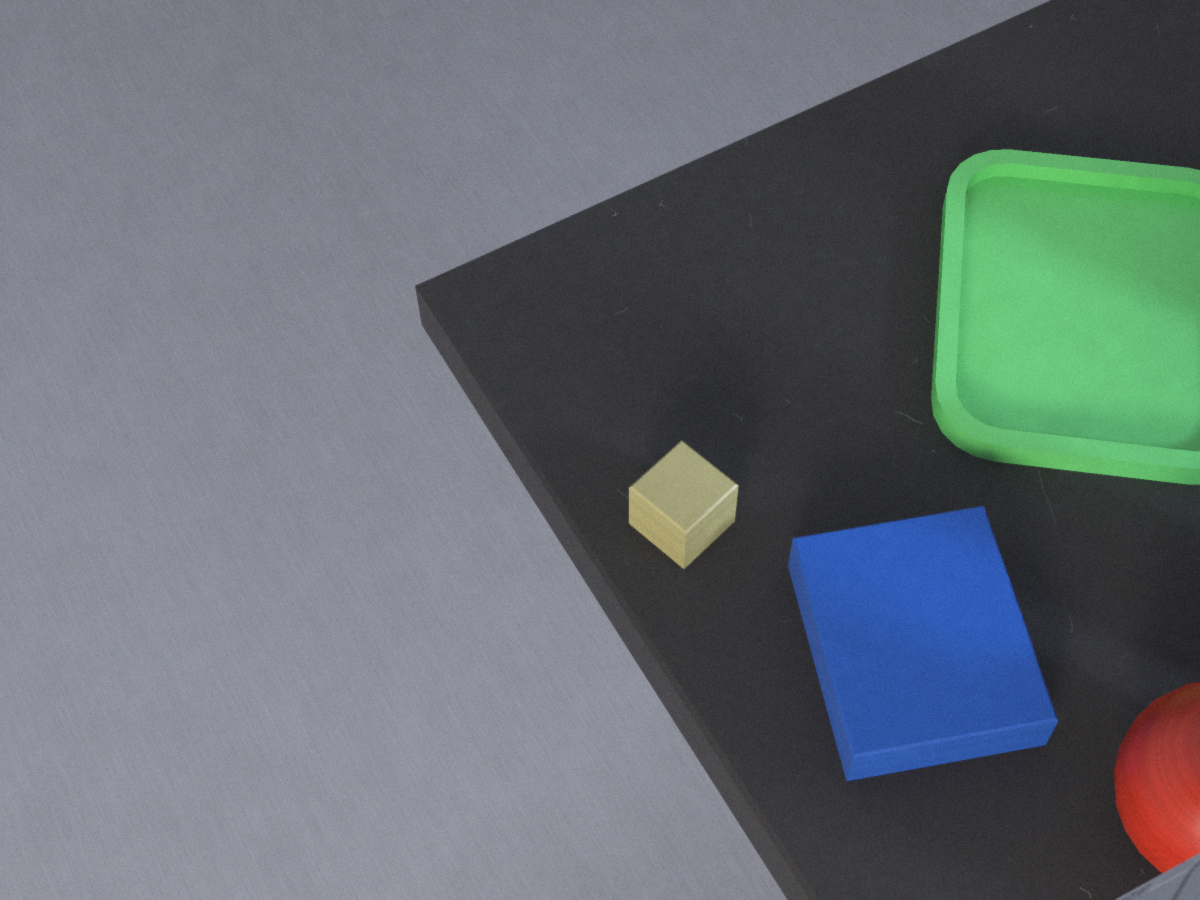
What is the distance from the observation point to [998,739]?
55.4cm

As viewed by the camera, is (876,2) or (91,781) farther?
(876,2)

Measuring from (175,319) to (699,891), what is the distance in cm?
78.8

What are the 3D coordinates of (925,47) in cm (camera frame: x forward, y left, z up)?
(195.0, -36.7, 45.4)

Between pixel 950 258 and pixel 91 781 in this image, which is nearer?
pixel 950 258

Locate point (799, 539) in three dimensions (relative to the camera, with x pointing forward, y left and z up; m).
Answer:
(0.585, -0.067, -0.030)

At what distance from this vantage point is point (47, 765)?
4.960ft

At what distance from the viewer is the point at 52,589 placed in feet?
5.260

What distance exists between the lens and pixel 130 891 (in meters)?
1.452

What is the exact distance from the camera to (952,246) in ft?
2.179

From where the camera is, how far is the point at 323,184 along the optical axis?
6.092ft

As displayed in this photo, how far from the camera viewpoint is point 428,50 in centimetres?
195.9

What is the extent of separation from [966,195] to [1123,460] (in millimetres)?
135

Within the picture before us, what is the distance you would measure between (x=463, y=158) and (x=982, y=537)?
1.363 m

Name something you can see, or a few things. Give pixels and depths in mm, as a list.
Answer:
- block [682,504]: 587 mm

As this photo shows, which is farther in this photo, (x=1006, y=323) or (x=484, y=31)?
(x=484, y=31)

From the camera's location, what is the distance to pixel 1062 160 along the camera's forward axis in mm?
686

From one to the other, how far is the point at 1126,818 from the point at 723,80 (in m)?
1.497
